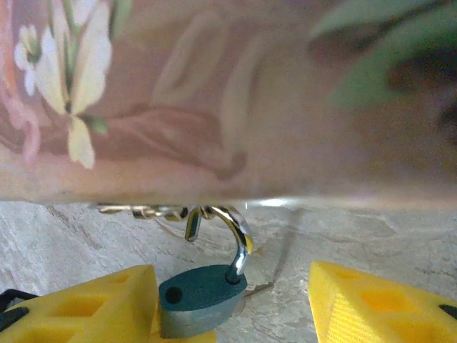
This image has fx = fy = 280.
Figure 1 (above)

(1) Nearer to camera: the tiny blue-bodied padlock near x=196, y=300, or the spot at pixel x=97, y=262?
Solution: The tiny blue-bodied padlock near x=196, y=300
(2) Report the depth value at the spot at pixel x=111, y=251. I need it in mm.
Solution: 208 mm
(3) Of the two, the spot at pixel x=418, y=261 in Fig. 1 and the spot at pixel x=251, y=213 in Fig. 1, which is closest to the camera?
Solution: The spot at pixel x=418, y=261 in Fig. 1
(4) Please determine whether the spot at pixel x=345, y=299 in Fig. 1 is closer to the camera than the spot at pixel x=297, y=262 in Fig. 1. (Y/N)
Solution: Y
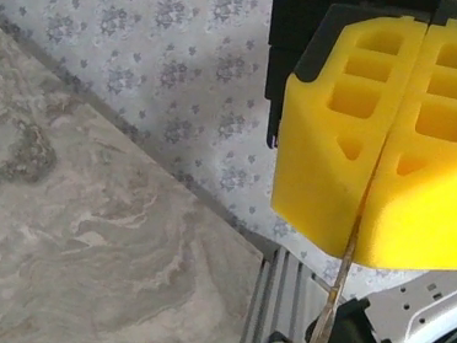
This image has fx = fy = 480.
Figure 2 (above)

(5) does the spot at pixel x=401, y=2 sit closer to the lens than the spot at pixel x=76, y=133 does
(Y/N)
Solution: Y
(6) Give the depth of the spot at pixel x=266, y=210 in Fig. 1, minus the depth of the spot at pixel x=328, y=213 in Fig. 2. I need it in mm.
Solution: 31 mm
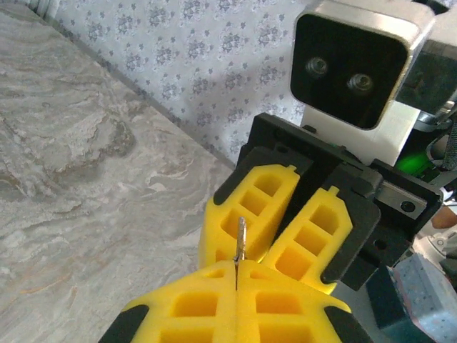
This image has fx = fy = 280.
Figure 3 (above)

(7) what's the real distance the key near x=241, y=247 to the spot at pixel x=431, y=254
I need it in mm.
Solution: 1451 mm
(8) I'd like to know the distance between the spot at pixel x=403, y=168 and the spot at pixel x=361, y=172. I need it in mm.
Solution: 121 mm
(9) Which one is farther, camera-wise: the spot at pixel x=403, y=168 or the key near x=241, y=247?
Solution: The spot at pixel x=403, y=168
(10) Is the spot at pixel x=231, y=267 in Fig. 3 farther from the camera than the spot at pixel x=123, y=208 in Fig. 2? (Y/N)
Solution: N
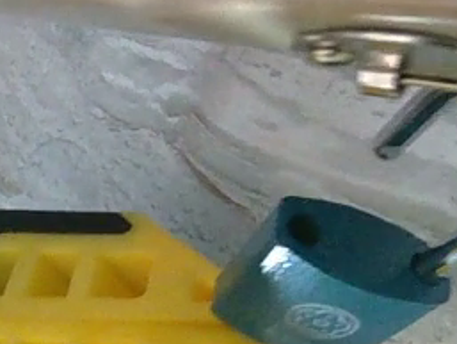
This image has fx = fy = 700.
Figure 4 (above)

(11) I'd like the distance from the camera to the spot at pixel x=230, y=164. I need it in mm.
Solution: 173 mm
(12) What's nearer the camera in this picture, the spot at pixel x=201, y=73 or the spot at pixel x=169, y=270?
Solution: The spot at pixel x=169, y=270
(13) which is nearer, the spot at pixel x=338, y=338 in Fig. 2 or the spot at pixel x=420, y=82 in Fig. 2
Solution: The spot at pixel x=420, y=82 in Fig. 2
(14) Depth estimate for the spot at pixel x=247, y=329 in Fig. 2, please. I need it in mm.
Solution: 576 mm
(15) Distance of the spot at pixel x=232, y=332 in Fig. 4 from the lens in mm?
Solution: 111 mm
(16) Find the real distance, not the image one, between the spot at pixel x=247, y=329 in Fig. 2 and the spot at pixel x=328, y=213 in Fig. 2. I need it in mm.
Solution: 517 mm
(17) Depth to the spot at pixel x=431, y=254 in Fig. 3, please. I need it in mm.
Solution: 1211 mm
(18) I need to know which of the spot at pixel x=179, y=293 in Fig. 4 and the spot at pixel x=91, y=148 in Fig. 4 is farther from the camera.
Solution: The spot at pixel x=91, y=148 in Fig. 4
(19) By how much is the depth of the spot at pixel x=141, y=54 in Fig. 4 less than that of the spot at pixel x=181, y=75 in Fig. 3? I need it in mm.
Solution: 526 mm
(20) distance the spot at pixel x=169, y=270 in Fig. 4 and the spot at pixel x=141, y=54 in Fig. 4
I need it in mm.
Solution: 84 mm
